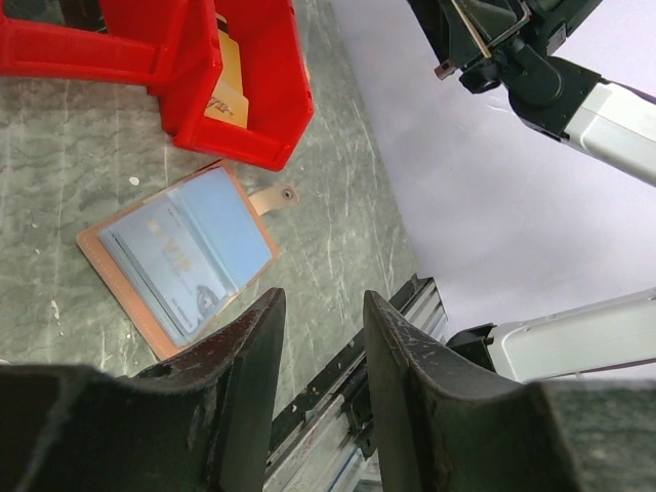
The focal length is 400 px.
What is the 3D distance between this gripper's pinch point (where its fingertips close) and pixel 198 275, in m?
0.181

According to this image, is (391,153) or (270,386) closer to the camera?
(270,386)

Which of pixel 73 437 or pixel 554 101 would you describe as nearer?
pixel 73 437

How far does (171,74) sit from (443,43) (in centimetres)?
22.2

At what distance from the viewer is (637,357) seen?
355 mm

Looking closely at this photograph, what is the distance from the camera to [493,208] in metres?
0.670

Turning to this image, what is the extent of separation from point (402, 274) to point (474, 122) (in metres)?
0.272

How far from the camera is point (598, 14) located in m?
0.540

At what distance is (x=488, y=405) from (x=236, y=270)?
308mm

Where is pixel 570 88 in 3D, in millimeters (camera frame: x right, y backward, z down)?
(214, -348, -140)

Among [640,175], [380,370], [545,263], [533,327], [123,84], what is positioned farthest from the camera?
[545,263]

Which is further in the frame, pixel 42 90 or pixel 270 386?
pixel 42 90

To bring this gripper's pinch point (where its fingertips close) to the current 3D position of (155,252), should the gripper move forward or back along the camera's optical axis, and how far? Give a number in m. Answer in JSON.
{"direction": "forward", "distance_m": 0.127}

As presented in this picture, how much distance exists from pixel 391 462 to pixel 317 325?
13.48 inches

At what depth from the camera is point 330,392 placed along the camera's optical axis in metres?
0.429

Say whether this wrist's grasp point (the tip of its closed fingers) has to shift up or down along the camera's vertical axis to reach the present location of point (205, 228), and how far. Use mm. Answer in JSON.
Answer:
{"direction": "up", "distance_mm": 35}

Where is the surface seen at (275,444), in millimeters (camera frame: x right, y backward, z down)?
(-45, -351, 172)

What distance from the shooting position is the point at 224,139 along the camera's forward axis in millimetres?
324

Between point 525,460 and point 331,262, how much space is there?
445mm

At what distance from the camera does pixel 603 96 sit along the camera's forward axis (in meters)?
0.339

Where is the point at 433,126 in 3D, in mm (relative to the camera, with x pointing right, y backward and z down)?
(180, -680, -207)

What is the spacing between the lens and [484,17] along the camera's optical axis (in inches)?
11.46

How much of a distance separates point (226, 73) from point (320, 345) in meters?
0.289

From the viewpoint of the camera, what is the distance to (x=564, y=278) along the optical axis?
2.121 ft

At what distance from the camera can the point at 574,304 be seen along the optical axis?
650mm

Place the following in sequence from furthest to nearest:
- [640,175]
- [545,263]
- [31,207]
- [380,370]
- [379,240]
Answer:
1. [545,263]
2. [379,240]
3. [640,175]
4. [31,207]
5. [380,370]

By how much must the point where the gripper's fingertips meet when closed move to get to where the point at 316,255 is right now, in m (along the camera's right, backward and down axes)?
(-0.014, -0.312, -0.011)
